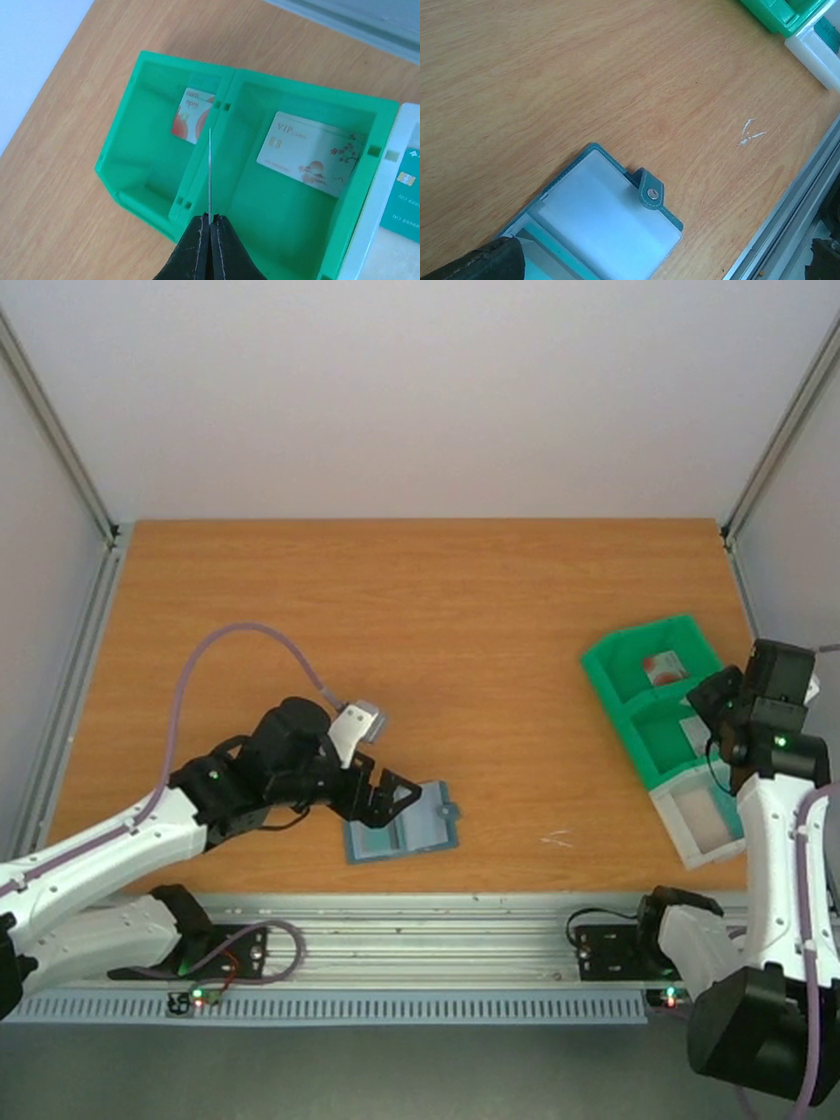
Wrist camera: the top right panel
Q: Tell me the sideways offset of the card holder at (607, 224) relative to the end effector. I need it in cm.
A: 4.2cm left
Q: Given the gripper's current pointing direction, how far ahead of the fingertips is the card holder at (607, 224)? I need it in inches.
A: 4.0in
